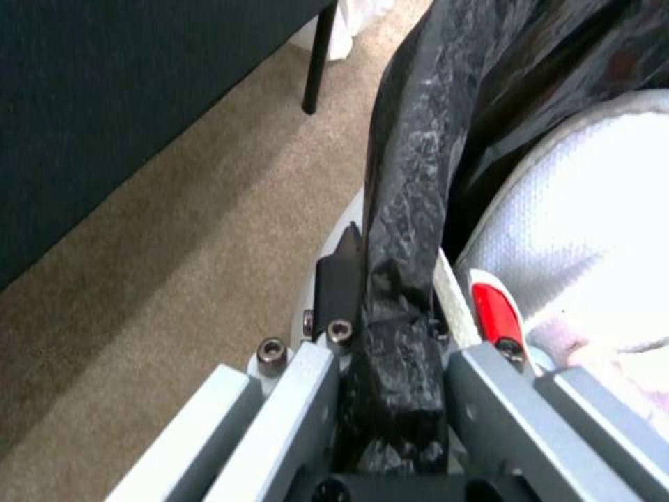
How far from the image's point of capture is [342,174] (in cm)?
56.6

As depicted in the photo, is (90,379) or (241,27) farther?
(90,379)

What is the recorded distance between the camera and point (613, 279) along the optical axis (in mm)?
178

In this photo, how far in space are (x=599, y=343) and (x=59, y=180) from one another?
32.9 cm

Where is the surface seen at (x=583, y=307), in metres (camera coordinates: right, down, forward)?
(0.138, 0.024, 0.187)

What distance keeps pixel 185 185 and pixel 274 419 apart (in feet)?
1.52

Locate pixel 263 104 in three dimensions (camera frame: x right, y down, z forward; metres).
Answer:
(-0.118, -0.184, 0.576)

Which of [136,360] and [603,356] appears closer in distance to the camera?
[603,356]

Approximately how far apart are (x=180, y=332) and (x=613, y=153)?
41.5cm

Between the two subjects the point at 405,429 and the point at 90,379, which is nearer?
the point at 405,429

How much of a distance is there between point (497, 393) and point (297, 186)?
1.571ft

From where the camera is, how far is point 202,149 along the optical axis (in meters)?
0.51

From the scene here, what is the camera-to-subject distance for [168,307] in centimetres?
41.2

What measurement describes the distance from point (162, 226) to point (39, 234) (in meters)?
0.23

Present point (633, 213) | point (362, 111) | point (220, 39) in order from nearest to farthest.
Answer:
point (633, 213) < point (220, 39) < point (362, 111)

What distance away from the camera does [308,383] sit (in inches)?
3.06

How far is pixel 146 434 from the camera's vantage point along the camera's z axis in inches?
14.14

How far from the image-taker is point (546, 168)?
185 mm

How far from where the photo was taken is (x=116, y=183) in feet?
0.84

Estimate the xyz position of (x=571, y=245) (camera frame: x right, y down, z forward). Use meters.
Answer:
(0.130, -0.002, 0.186)

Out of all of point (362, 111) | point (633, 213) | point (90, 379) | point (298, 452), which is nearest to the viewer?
point (298, 452)

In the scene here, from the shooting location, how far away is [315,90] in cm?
56.8

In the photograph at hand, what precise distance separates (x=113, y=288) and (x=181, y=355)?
0.10m
